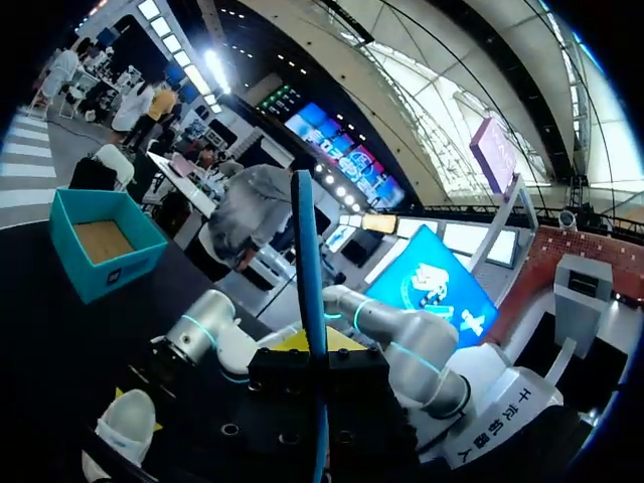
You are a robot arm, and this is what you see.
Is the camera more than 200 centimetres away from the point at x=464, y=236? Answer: yes
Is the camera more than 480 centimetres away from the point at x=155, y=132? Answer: no
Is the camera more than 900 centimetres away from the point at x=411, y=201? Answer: no
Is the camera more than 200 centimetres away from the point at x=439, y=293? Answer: no
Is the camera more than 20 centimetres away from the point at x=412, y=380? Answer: yes
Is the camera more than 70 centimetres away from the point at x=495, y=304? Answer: yes
